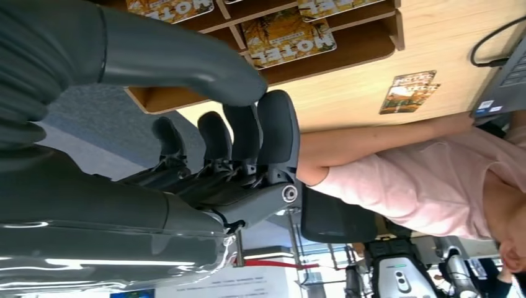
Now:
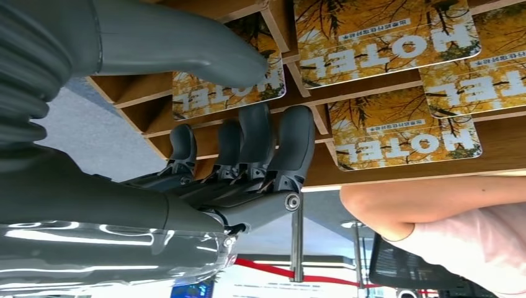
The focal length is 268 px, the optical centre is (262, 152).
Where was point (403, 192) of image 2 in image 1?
[318, 141]
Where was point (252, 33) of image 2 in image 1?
out of view
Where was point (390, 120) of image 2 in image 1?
[283, 34]
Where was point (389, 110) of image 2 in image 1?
[282, 28]
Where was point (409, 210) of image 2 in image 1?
[323, 156]
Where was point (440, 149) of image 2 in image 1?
[314, 47]
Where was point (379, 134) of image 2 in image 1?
[277, 43]
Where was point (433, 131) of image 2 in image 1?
[309, 38]
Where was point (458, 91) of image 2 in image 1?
[316, 5]
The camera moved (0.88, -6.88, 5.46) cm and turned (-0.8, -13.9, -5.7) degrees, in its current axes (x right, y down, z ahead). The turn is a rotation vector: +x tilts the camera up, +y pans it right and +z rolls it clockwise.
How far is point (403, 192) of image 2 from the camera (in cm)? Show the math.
In image 1: (318, 141)
Lens distortion: small
Corrected for the turn = (318, 141) rotated by (0.8, 13.9, 5.7) degrees = (392, 146)
Parallax in y = 146 - 192 = -46 px
Pixels from centre = 146 - 152 = -6 px
Depth = (focal length · move down - pixels from centre · move ahead) / parallax = (268 · (-6.88) - (-6) · 5.46) / (-46) = (-1843.84 - (-32.76)) / (-46) = -1811.08 / (-46) = 39.4 cm
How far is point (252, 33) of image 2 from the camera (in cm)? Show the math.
In image 1: out of view, so can't triangulate
Estimated depth ≈ 12.5 cm
